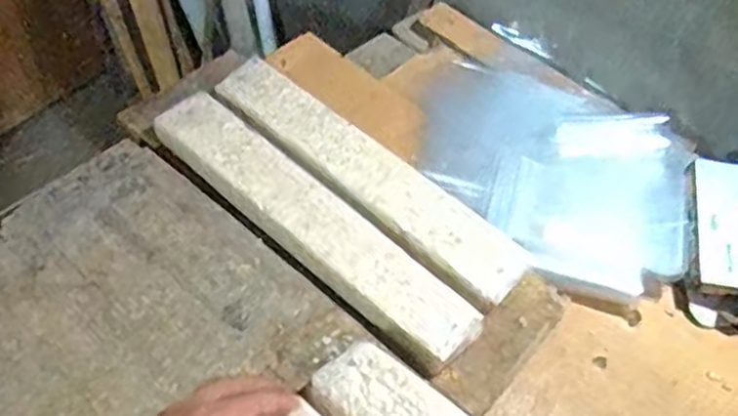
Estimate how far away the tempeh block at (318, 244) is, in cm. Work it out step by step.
Endpoints: (167, 110), (461, 350)
Real size ≈ 35.8 cm
Apparent size = √((461 - 167)² + (350 - 110)²) = 380 px
Focal length ≈ 690 px
Depth = focal length × real size / apparent size = 690 × 35.8 / 380 = 65.0 cm
